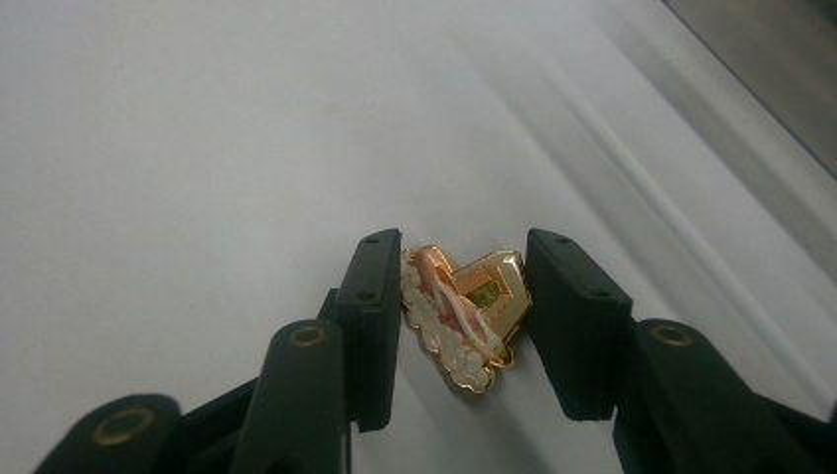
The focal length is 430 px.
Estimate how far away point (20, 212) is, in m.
0.115
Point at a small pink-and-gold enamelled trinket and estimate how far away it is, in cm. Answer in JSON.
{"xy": [468, 301], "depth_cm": 10.0}
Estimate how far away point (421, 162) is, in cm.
12.0
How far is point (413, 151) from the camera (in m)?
0.121
